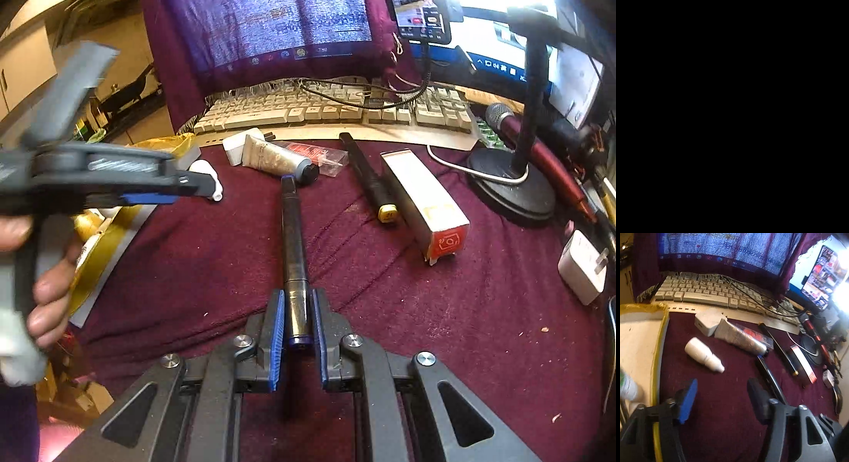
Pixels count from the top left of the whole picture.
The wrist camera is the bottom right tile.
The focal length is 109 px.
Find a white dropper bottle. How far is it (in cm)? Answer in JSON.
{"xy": [702, 353], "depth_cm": 14.7}
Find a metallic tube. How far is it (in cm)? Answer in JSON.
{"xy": [740, 337], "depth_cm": 18.2}
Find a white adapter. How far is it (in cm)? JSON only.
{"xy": [707, 322], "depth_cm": 18.1}
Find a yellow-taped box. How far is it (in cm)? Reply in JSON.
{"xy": [632, 331], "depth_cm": 15.6}
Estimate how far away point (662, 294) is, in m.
0.199
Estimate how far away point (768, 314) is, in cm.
25.5
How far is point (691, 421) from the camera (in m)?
0.116
